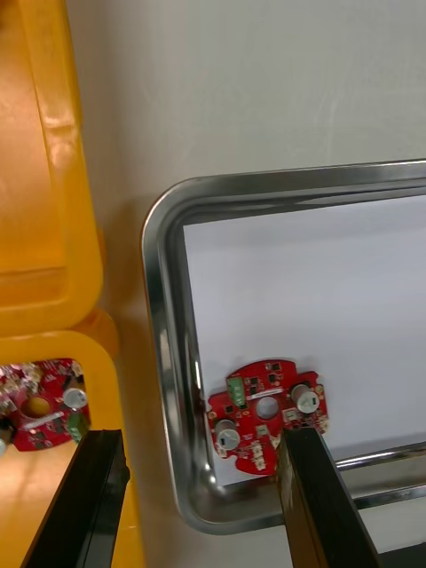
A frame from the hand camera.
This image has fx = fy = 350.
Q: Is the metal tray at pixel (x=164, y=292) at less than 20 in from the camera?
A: Yes
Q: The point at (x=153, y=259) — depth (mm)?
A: 206 mm
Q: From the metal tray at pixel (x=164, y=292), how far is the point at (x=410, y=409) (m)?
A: 0.238 m
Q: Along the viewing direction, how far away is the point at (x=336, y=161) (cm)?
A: 23.9 cm
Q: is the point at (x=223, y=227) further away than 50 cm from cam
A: No
